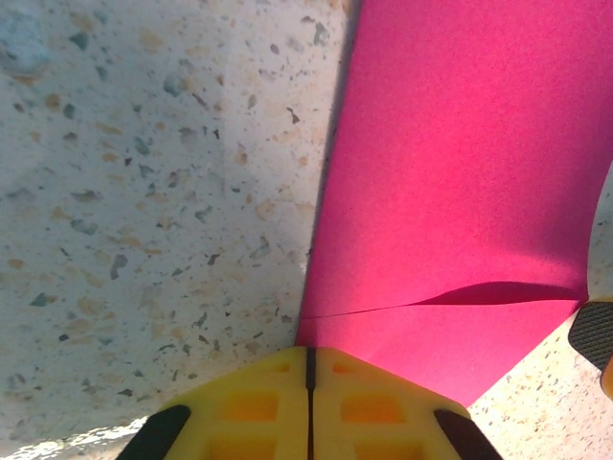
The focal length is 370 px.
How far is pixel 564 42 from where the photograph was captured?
89 millimetres

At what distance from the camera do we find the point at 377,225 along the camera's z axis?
0.087 m

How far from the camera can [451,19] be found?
7.6cm

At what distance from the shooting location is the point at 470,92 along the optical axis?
0.277ft

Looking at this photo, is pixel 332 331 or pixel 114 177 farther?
pixel 332 331

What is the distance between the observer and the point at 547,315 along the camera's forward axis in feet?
0.419

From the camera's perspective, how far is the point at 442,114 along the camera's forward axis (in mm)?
84

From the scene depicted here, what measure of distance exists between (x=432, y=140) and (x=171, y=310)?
6.8 centimetres

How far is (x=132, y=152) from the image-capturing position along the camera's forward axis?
63 mm

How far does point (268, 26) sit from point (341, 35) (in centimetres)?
1.4

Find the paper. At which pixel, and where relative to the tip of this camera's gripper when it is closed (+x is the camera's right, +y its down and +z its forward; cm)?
(461, 192), offset (3.8, -4.4, 0.1)

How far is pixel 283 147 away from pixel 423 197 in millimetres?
38

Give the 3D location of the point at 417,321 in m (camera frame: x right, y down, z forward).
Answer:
(0.031, 0.026, 0.104)

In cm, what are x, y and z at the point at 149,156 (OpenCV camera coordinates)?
(-2.7, -1.3, 6.4)

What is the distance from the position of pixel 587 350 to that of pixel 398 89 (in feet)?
0.338

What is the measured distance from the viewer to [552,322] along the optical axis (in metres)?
0.130

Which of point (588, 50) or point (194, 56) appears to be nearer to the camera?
point (194, 56)
